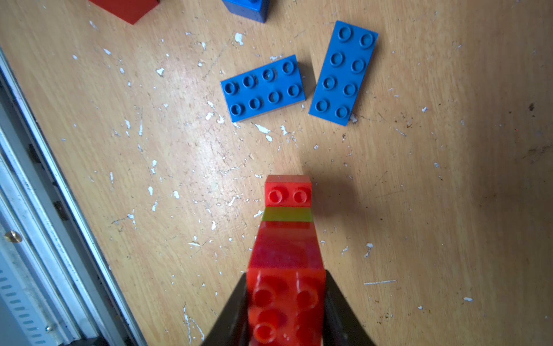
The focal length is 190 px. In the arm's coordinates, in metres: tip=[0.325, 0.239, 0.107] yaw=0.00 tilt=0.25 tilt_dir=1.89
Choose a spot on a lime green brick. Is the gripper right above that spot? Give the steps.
Lime green brick: at (287, 215)
Spot straight below the gripper: (281, 282)
Gap right in the picture ≈ 0.001 m
Gap up in the picture ≈ 0.020 m
Picture right, in the arm's axes = (cos(yaw), sin(yaw)) = (cos(0.00), sin(0.00)) = (1.000, 0.000)
Picture up, in the arm's axes = (-sin(yaw), cos(yaw)) = (0.000, 1.000)
Move = gap right × picture right + gap up × picture up = 0.001 × (1.000, 0.000) + 0.020 × (0.000, 1.000) = (0.001, 0.020) m
Target = tip + move = (0.325, 0.239) + (0.001, 0.020) = (0.326, 0.259) m
Distance to move = √(0.001² + 0.020²) = 0.02002 m
Lined up (within 0.02 m)? 0.02002 ≥ 0.02, so no
